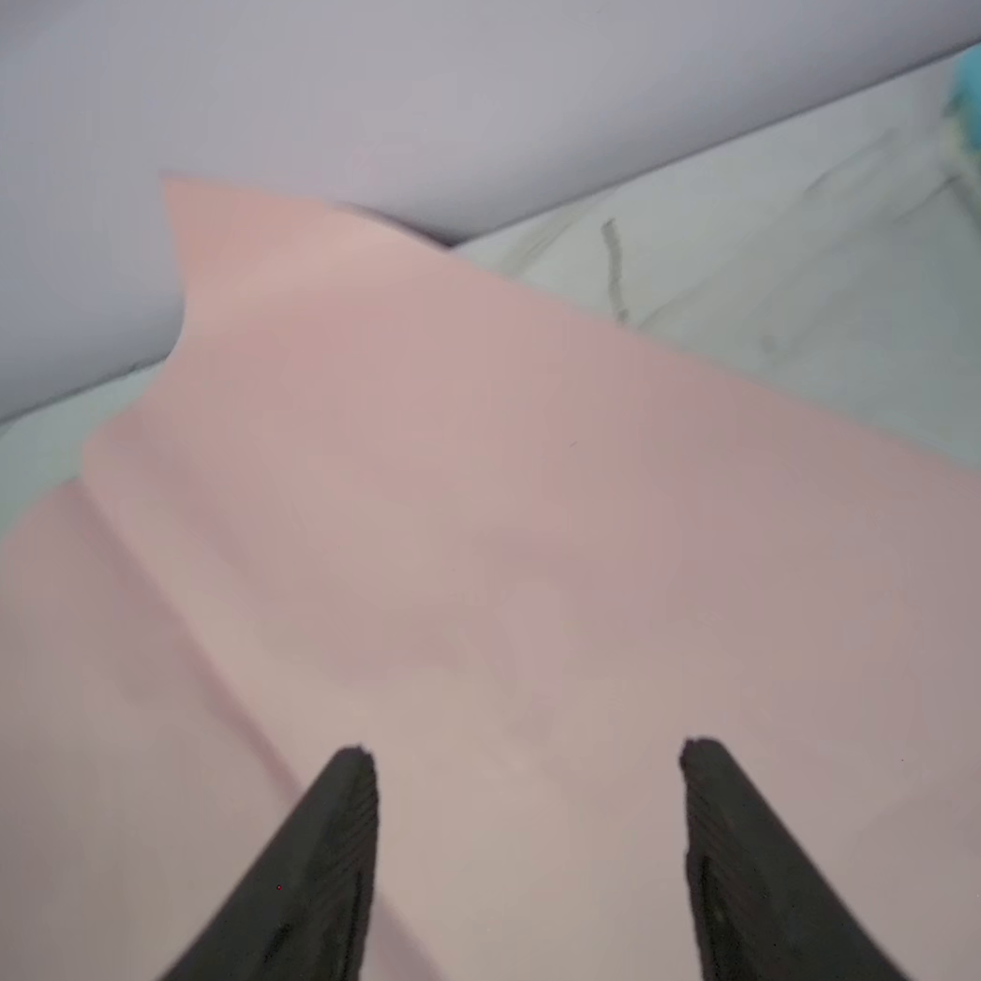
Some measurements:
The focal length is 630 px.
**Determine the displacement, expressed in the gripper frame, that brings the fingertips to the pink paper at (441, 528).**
left 3.7 cm / down 10.5 cm / forward 20.1 cm

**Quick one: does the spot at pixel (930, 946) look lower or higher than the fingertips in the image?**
lower

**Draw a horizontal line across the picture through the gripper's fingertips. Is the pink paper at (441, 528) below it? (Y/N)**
N

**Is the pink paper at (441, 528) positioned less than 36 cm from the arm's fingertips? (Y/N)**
Y

